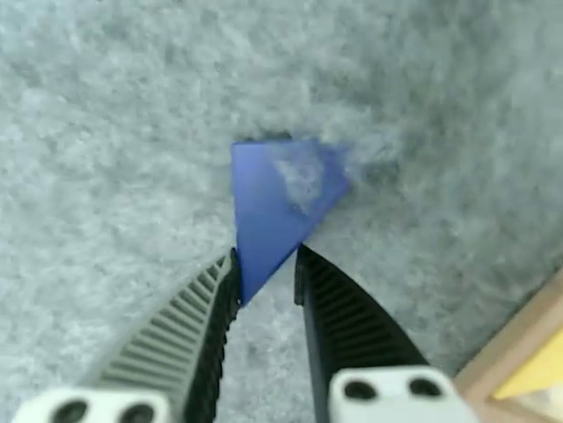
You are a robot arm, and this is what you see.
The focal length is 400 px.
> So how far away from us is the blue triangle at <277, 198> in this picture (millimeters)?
115 mm.
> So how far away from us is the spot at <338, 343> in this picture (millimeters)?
90 mm.
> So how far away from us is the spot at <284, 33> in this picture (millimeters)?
106 mm.
